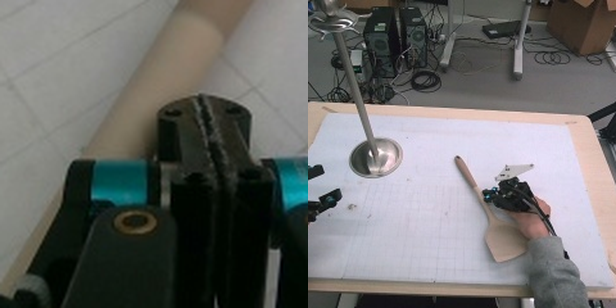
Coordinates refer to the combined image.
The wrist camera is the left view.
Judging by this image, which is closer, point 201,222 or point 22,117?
point 201,222

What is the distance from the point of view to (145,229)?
6.8 cm

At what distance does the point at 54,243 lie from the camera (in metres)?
0.075

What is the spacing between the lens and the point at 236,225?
0.075 metres

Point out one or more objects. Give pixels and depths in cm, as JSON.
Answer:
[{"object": "handle", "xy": [213, 20], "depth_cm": 10.4}]

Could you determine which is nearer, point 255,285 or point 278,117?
point 255,285

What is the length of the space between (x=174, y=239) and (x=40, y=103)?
0.070 m

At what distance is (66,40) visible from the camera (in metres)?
0.132

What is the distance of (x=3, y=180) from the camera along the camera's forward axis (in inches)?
4.55

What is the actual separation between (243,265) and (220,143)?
0.020 meters

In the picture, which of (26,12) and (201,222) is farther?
(26,12)

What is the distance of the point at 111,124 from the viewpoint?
10.3 centimetres

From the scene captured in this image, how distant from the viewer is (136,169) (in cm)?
8.3

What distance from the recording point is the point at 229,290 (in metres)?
0.078

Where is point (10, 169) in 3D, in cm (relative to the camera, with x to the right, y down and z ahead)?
(-3.3, 0.3, 11.7)

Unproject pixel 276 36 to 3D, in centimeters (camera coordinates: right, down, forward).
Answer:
(3.2, -3.1, 13.1)

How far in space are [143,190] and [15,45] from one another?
0.071 m
